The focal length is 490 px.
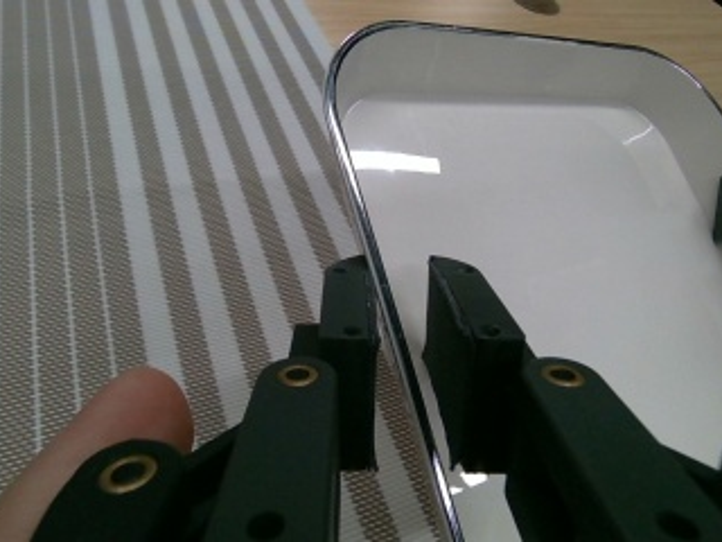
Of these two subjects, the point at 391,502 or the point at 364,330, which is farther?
the point at 391,502

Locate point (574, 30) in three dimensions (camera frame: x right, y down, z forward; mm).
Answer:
(193, -217, 441)

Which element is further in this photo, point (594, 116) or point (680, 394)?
point (594, 116)

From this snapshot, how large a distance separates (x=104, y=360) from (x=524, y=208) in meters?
0.165

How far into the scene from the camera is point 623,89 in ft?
0.680

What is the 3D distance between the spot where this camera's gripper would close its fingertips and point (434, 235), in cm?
5.2

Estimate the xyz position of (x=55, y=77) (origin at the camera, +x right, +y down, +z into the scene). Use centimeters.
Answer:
(-17.0, -10.7, 26.9)

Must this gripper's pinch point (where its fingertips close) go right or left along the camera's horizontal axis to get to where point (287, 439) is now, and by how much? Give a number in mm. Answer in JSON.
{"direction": "left", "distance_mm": 17}

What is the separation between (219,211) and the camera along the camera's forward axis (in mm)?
236

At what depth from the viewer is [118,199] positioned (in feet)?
0.748

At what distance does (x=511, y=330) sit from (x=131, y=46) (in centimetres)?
31.5

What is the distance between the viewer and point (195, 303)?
0.204m

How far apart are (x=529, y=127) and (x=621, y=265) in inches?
2.48

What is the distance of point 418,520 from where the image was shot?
0.172 metres

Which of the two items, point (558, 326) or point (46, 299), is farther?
point (46, 299)

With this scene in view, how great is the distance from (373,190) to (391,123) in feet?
0.099

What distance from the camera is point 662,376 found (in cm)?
15.9

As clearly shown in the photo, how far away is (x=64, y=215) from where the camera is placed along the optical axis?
21.7 centimetres

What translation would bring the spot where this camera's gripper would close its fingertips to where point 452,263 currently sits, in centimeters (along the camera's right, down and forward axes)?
(1.0, -0.9, -1.5)

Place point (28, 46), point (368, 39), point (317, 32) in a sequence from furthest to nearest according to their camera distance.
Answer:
point (317, 32) → point (28, 46) → point (368, 39)

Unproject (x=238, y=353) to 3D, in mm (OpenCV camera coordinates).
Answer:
(-49, 33, 195)

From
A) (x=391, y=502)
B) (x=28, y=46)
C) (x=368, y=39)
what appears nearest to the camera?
(x=368, y=39)

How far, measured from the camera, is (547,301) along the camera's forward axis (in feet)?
0.526

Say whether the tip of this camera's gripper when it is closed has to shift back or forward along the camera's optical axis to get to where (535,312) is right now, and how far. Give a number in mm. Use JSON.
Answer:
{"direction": "forward", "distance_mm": 42}

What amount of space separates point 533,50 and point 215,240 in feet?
0.503

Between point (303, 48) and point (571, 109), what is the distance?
0.664 ft

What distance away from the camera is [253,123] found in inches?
10.98
